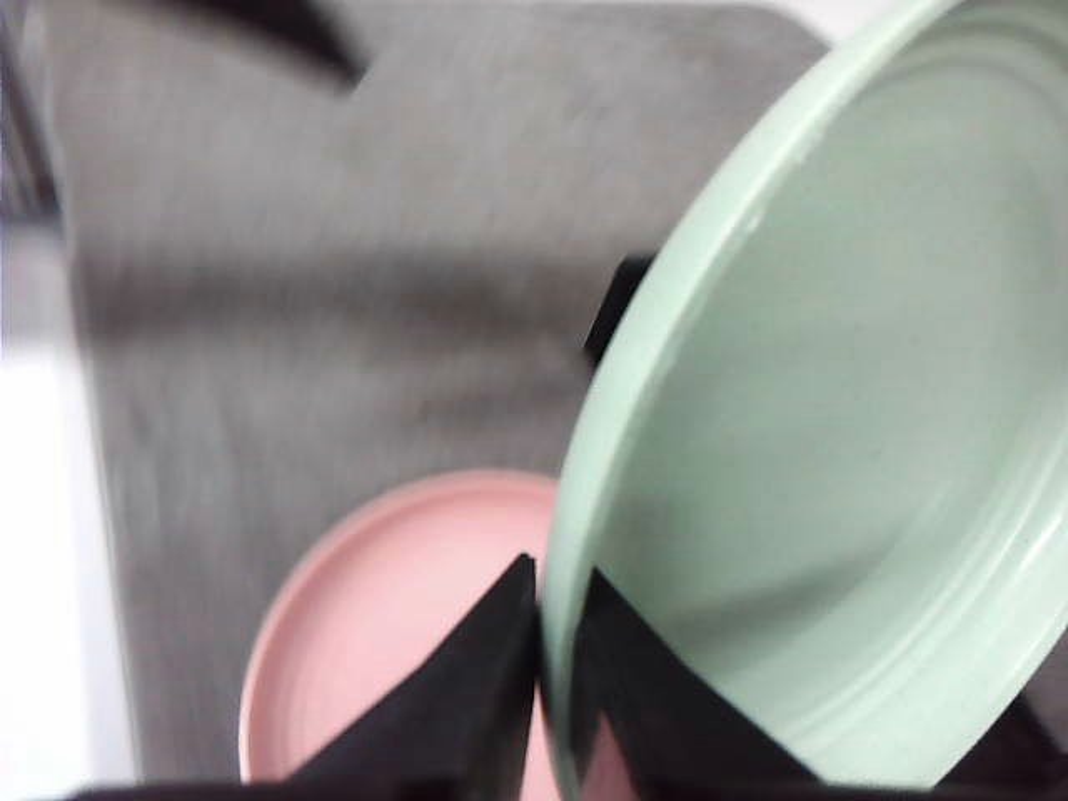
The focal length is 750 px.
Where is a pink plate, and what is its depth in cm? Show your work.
Position in the image: (379, 591)
Edge pixels: (241, 708), (528, 474)
Apparent span = sqrt((528 - 241)^2 + (708 - 474)^2) = 370 px
Physical span: about 16.0 cm
Depth = focal length * physical span / apparent span = 750 * 16.0 / 370 = 32.4 cm
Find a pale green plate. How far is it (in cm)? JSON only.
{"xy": [818, 466], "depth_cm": 16.1}
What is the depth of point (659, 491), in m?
0.136
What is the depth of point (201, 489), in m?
0.361
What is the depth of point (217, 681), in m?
0.306
